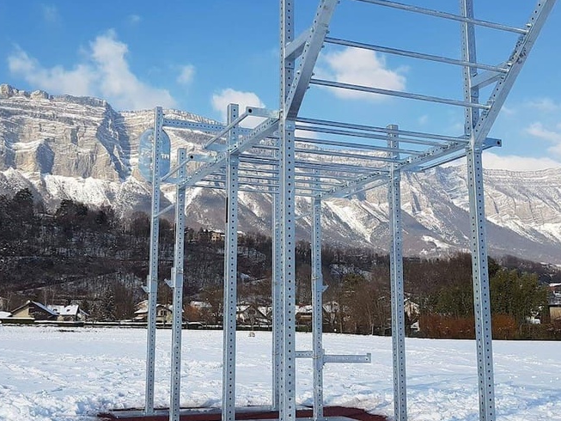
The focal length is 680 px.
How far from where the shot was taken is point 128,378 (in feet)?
56.1

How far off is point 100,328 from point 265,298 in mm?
19667

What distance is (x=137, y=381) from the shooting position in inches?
645

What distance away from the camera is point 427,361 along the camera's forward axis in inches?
976

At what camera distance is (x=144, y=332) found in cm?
5993

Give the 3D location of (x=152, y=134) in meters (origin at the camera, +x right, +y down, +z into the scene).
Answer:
(-2.26, -1.34, 11.82)

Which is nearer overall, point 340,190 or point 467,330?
point 340,190

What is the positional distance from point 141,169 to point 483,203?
6206mm

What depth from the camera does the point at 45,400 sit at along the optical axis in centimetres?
1195

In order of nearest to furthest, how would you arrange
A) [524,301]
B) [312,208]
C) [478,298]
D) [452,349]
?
1. [478,298]
2. [312,208]
3. [452,349]
4. [524,301]

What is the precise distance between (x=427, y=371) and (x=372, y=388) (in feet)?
18.6

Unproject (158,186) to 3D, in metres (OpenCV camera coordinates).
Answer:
(-2.11, -0.42, 11.57)

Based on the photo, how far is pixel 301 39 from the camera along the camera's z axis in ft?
22.6

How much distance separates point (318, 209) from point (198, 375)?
8542 mm

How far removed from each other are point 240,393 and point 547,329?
3660 centimetres

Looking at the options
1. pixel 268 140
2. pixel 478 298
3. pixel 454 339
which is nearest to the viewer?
pixel 478 298

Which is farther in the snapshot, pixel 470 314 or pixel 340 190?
pixel 470 314

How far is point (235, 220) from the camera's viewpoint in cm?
847

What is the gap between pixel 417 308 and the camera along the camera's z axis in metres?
60.7

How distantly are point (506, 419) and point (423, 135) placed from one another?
198 inches

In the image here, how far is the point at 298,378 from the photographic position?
19262 mm

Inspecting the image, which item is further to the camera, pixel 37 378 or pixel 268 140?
pixel 37 378

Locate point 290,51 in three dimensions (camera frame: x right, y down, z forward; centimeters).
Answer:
(11, -169, 714)
